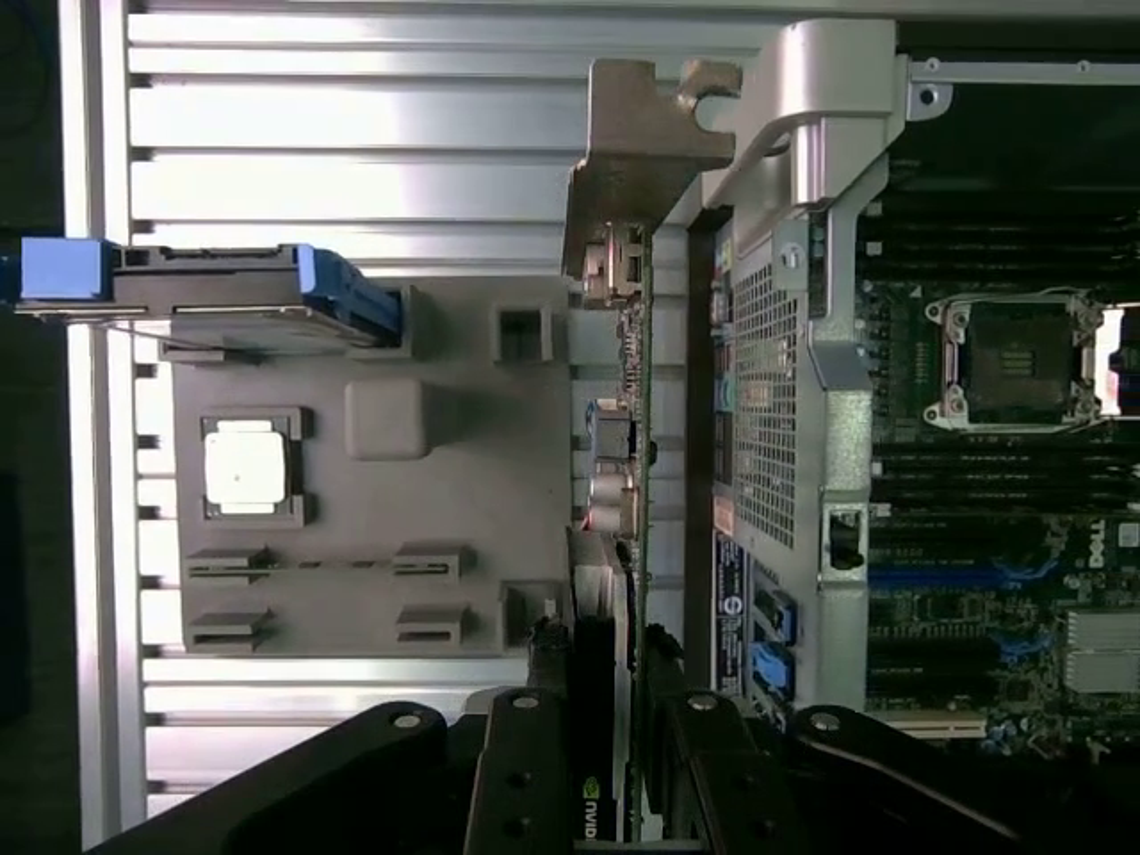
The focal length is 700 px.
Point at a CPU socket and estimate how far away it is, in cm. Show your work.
Pixel: (1019, 355)
Opposite edges: (943, 361), (1096, 361)
Apparent size = 1096 - 943 = 153 px
Physical size: about 8.2 cm
Depth = focal length * physical size / apparent size = 700 * 8.2 / 153 = 37.5 cm
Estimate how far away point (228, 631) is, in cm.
36.6
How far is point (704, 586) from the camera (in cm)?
38.3
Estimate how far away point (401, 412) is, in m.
0.25
